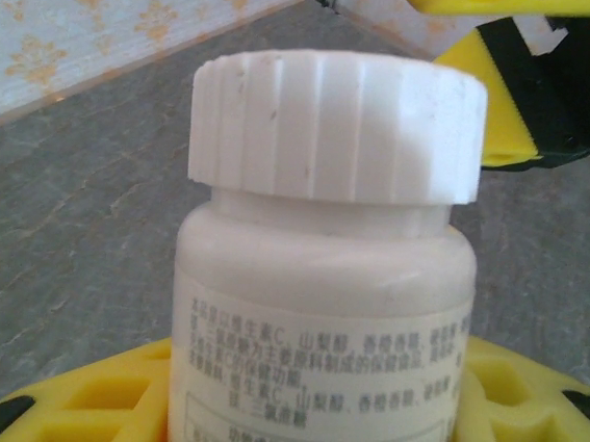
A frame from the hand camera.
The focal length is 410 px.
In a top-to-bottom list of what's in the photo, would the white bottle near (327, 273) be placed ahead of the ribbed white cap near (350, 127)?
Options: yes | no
no
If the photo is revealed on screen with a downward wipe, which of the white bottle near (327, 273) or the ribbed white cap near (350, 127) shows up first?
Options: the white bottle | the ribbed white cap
the ribbed white cap
